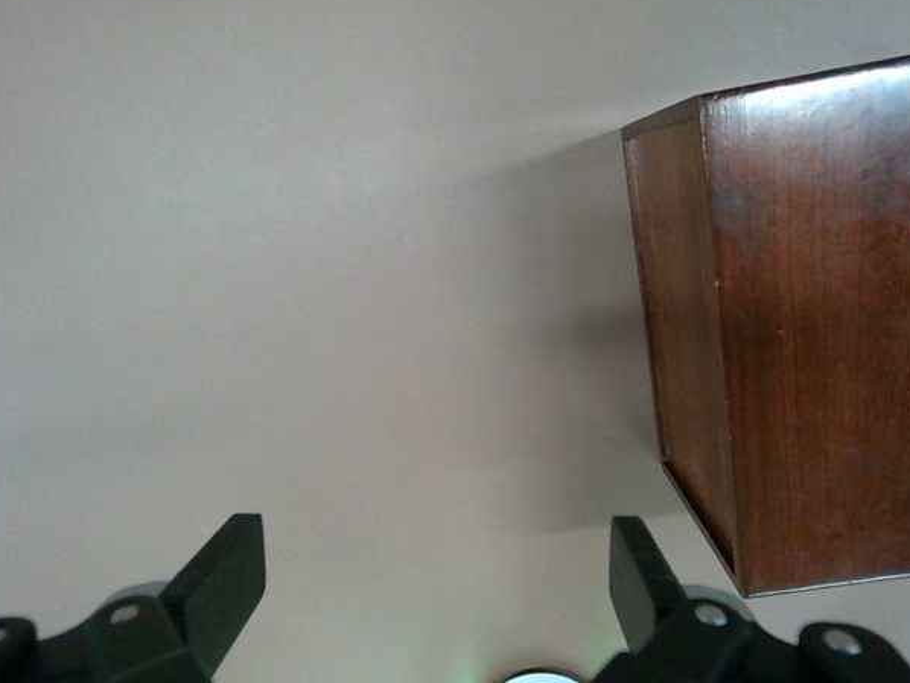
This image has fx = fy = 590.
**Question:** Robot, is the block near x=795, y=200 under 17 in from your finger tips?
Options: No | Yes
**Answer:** Yes

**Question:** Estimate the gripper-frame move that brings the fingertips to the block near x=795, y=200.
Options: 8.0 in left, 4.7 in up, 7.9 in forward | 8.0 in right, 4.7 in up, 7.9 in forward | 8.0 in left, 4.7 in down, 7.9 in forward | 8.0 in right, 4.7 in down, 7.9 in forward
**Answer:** 8.0 in right, 4.7 in up, 7.9 in forward

